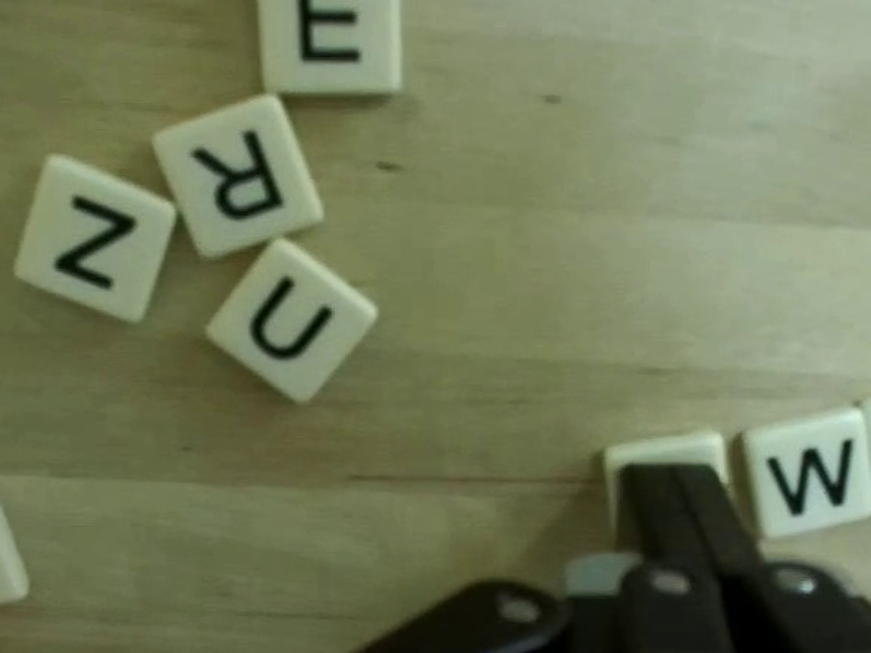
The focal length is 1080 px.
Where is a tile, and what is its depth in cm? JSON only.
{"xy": [97, 231], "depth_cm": 15.1}
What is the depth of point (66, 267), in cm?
15.3
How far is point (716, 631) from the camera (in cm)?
11.4
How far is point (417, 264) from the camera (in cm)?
15.9
